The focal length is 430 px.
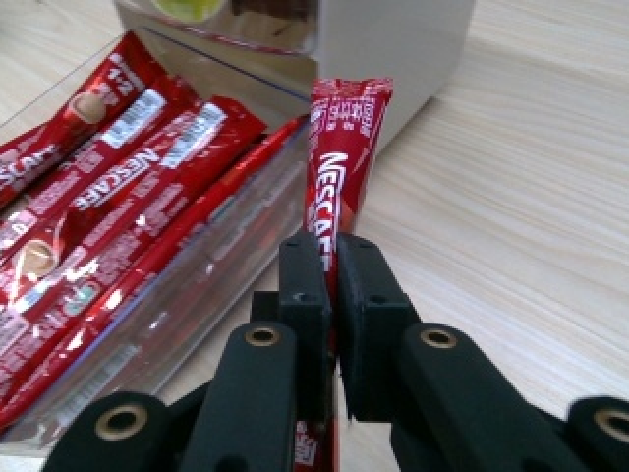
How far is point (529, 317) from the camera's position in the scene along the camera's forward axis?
0.203 m

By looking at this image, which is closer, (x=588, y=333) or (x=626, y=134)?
(x=588, y=333)

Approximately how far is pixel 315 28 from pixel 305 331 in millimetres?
108

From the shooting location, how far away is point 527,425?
52 mm

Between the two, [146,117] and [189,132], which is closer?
[189,132]

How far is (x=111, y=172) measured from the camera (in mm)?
170

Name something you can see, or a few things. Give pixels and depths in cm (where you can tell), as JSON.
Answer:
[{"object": "red Nescafe stick sachet", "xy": [339, 164], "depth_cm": 11.6}, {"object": "clear drawer tray", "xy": [191, 295]}, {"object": "white dispenser box", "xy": [388, 46], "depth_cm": 18.7}]

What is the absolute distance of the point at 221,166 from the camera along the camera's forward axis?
0.171 meters

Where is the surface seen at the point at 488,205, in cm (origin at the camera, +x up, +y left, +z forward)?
(1.7, -9.6, 24.4)

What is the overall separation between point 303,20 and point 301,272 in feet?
0.319

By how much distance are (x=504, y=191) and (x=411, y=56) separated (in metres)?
0.094

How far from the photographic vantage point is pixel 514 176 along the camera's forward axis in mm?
257

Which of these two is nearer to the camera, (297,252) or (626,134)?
(297,252)

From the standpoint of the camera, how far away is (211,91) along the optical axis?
0.206 metres

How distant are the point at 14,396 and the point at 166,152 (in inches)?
4.02

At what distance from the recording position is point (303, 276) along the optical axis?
0.083 metres

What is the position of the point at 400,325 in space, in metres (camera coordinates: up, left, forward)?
(-0.015, -0.014, 0.074)

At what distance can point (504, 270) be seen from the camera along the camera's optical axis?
0.219m
